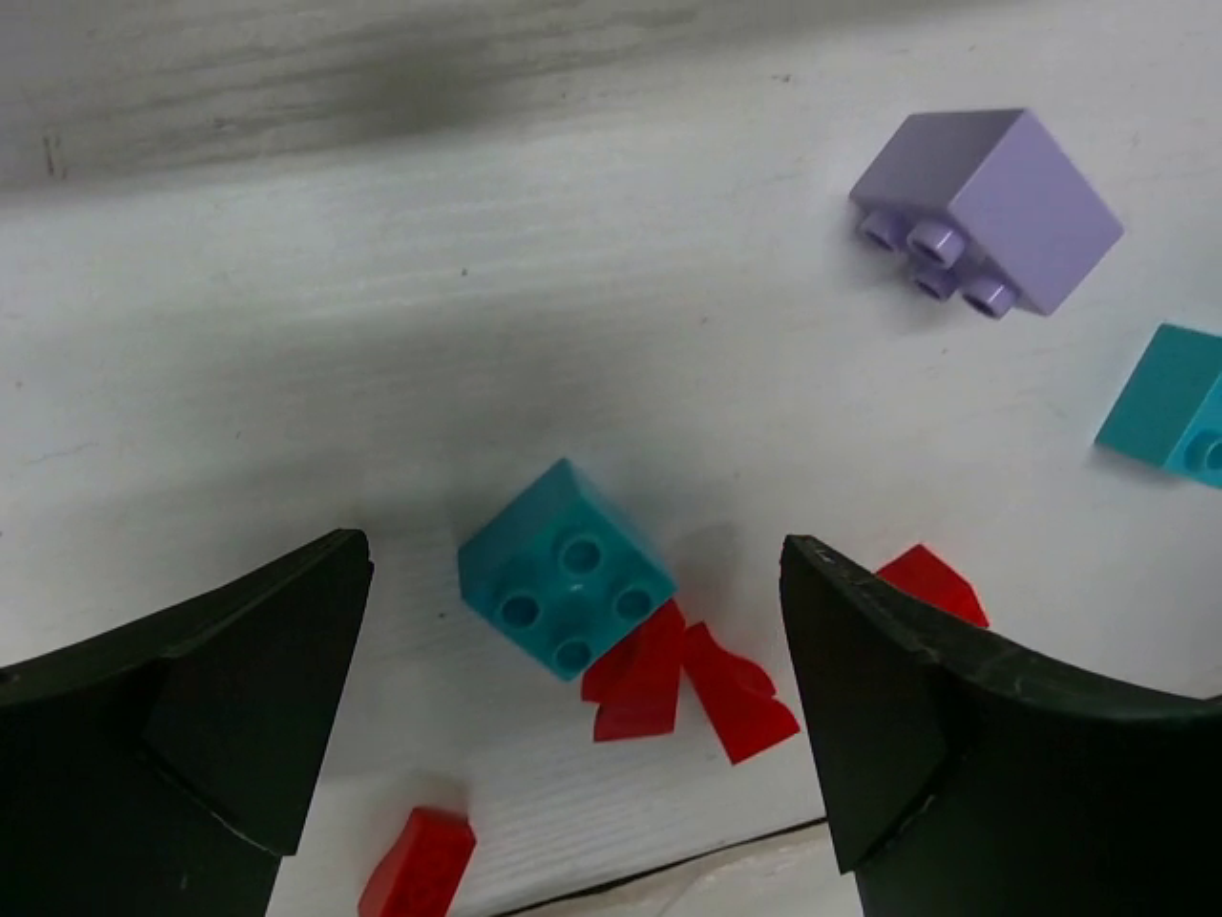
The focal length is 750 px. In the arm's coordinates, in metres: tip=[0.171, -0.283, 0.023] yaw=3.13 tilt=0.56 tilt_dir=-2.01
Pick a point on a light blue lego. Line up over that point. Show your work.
Light blue lego: pixel (562, 574)
Spot straight below the gripper: (569, 550)
Error right in the image ≈ -0.003 m
Error up in the image ≈ -0.002 m
Image right, in the arm's axes = (cos(yaw), sin(yaw)) = (cos(3.13), sin(3.13)) = (-1.000, 0.012)
Image up, in the arm's axes = (-sin(yaw), cos(yaw)) = (-0.012, -1.000)
Move = error right * image right + error up * image up = -0.003 * (-1.000, 0.012) + (-0.002) * (-0.012, -1.000) = (0.003, 0.002) m
Target = tip + move = (0.171, -0.283) + (0.003, 0.002) = (0.174, -0.281) m
Distance to move = sqrt(0.003^2 + 0.002^2) = 0.004 m
Already lined up (within 0.02 m)? 0.004 < 0.02, so yes
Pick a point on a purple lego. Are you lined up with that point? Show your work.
Purple lego: pixel (974, 191)
Spot straight below the gripper: (569, 550)
Error right in the image ≈ 0.063 m
Error up in the image ≈ 0.068 m
Image right, in the arm's axes = (cos(yaw), sin(yaw)) = (cos(3.13), sin(3.13)) = (-1.000, 0.012)
Image up, in the arm's axes = (-sin(yaw), cos(yaw)) = (-0.012, -1.000)
Move = error right * image right + error up * image up = 0.063 * (-1.000, 0.012) + 0.068 * (-0.012, -1.000) = (-0.064, -0.067) m
Target = tip + move = (0.171, -0.283) + (-0.064, -0.067) = (0.107, -0.350) m
Distance to move = sqrt((-0.064)^2 + (-0.067)^2) = 0.093 m
Lined up (within 0.02 m)? 0.093 >= 0.02, so no
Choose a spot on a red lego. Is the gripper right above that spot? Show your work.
Red lego: pixel (919, 572)
Spot straight below the gripper: (569, 550)
Error right in the image ≈ 0.088 m
Error up in the image ≈ -0.020 m
Image right, in the arm's axes = (cos(yaw), sin(yaw)) = (cos(3.13), sin(3.13)) = (-1.000, 0.012)
Image up, in the arm's axes = (-sin(yaw), cos(yaw)) = (-0.012, -1.000)
Move = error right * image right + error up * image up = 0.088 * (-1.000, 0.012) + (-0.020) * (-0.012, -1.000) = (-0.088, 0.021) m
Target = tip + move = (0.171, -0.283) + (-0.088, 0.021) = (0.083, -0.262) m
Distance to move = sqrt((-0.088)^2 + 0.021^2) = 0.090 m
Lined up (within 0.02 m)? 0.090 >= 0.02, so no
